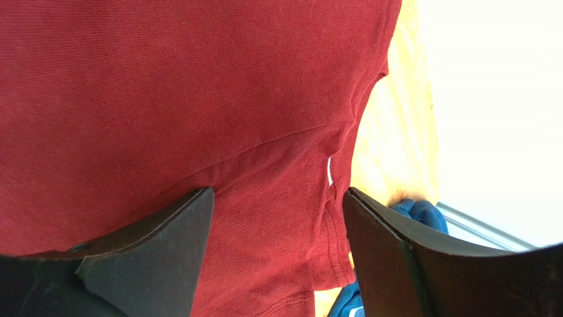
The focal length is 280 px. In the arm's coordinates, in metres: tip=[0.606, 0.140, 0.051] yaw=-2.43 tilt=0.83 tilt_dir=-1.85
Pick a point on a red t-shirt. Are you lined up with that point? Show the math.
Red t-shirt: at (170, 97)
Where the gripper would land if lowered vertically: (254, 176)
Gap right in the image: about -0.039 m
Gap up in the image: about 0.052 m
Image right, in the arm's axes = (cos(yaw), sin(yaw)) = (cos(-2.43), sin(-2.43)) = (-0.757, -0.653)
Image up, in the arm's axes = (-sin(yaw), cos(yaw)) = (0.653, -0.757)
Move = gap right * image right + gap up * image up = -0.039 * (-0.757, -0.653) + 0.052 * (0.653, -0.757) = (0.063, -0.014) m
Goal = tip + move = (0.606, 0.140) + (0.063, -0.014) = (0.669, 0.126) m
Length of the move = sqrt(0.063^2 + (-0.014)^2) = 0.065 m
Lined up (within 0.02 m)? 0.065 >= 0.02, so no
